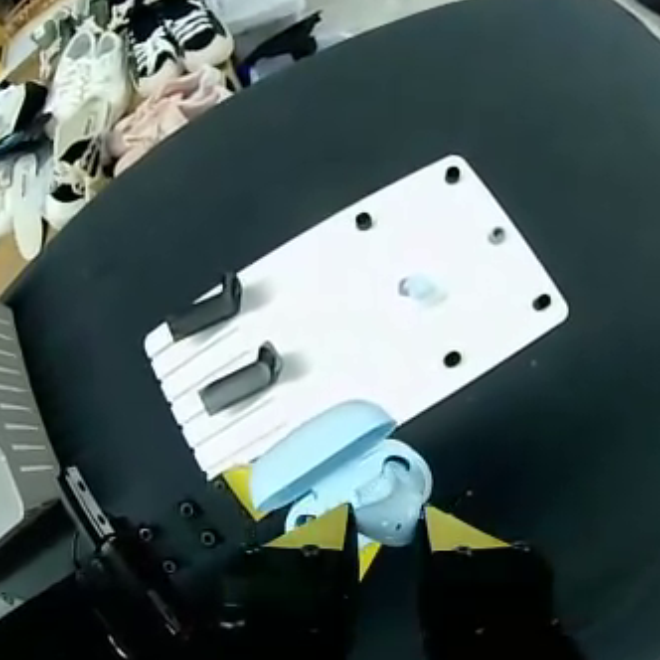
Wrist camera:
Does the width of the flat white perforated board located at (342, 319) exceed 13 inches? Answer: no
